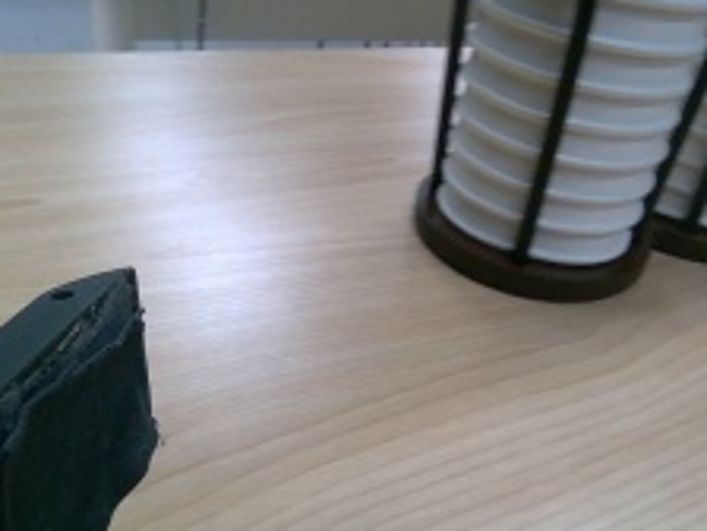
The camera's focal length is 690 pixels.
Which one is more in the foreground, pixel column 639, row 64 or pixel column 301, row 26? Pixel column 639, row 64.
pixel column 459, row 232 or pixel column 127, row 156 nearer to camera Pixel column 459, row 232.
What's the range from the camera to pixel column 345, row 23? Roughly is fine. Approximately 173 cm.
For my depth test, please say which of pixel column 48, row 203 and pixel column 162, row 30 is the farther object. Pixel column 162, row 30.
